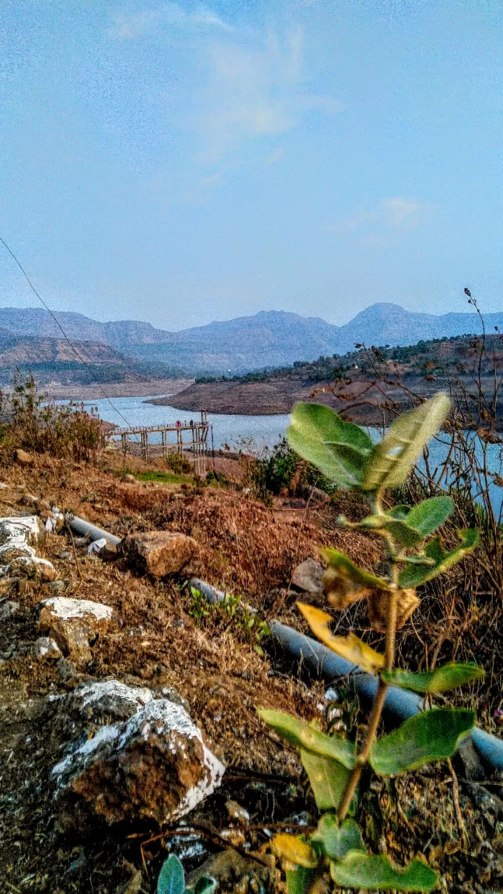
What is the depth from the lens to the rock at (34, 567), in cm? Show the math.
Edges: (7, 566), (57, 574)
Physical span across the view: about 27.9 cm
Span in the image = sqrt((57 - 7)^2 + (574 - 566)^2) = 51 px
Focal length: about 560 px
Depth = focal length * physical span / span in the image = 560 * 27.9 / 51 = 306.4 cm
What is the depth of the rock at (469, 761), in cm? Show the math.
Edges: (461, 740), (480, 781)
Physical span across the view: about 14.4 cm
Span in the image = sqrt((480 - 461)^2 + (781 - 740)^2) = 45 px
Depth = focal length * physical span / span in the image = 560 * 14.4 / 45 = 179.2 cm
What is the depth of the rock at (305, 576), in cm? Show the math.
Edges: (309, 558), (309, 593)
Physical span across the view: about 22.3 cm
Span in the image = 593 - 558 = 35 px
Depth = focal length * physical span / span in the image = 560 * 22.3 / 35 = 356.8 cm
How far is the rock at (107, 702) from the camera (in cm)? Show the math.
Edges: (72, 695), (151, 700)
Physical span across the view: about 25.6 cm
Span in the image = sqrt((151 - 72)^2 + (700 - 695)^2) = 79 px
Depth = focal length * physical span / span in the image = 560 * 25.6 / 79 = 181.5 cm
